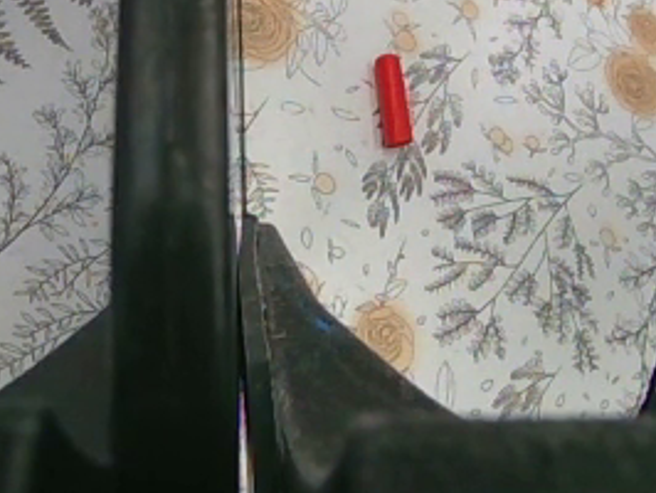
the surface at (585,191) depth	18 in
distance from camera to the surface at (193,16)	3 in
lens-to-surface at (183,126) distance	3 in
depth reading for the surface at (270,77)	15 in
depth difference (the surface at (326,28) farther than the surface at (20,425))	15 in
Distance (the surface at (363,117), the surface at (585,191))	5 in
